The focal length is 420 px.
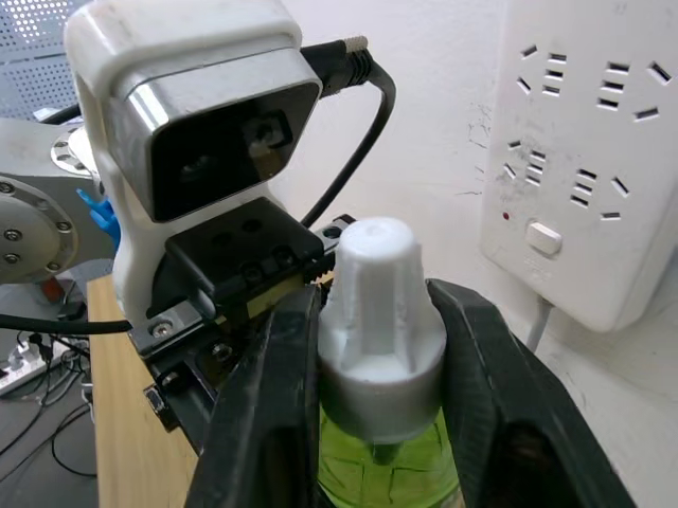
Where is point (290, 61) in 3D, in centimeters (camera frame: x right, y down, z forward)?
(-1.1, -4.2, 9.0)

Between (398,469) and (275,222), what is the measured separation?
3.10 inches

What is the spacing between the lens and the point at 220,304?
11.5cm

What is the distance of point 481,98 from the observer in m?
0.255

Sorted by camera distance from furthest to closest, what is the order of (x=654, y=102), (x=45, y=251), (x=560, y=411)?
(x=45, y=251), (x=654, y=102), (x=560, y=411)

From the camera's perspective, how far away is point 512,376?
0.211 ft

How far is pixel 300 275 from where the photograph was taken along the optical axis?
0.419ft

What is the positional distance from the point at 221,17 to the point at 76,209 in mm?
127

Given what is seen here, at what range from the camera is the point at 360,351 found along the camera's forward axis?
76mm

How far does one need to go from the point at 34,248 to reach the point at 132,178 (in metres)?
0.115

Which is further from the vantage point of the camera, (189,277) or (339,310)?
(189,277)

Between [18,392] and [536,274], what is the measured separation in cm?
126.9

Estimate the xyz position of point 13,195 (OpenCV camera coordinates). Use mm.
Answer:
(-127, -23, 159)

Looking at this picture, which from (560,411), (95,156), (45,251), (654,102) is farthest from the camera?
(45,251)

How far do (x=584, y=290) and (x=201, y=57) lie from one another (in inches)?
7.05

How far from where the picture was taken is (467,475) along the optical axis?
2.73 inches

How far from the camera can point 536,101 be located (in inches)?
6.71

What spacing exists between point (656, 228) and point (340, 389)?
0.453 ft

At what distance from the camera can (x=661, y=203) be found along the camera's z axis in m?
0.142

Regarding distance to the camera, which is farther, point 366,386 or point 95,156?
point 95,156

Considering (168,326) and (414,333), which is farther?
(168,326)

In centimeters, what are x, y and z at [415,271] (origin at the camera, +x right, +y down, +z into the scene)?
(1.3, 0.3, 7.2)

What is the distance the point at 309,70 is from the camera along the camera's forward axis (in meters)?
0.092
